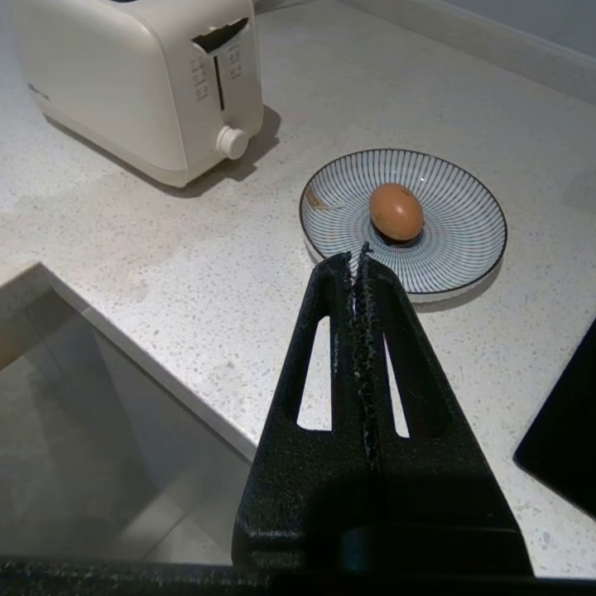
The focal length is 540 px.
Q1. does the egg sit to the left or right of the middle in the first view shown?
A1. Right.

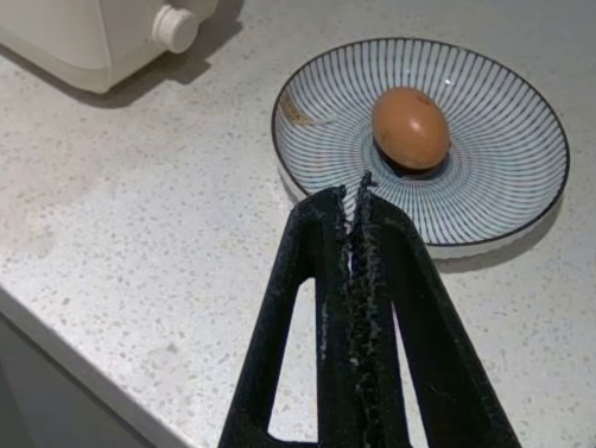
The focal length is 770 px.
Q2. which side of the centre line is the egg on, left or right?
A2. Right.

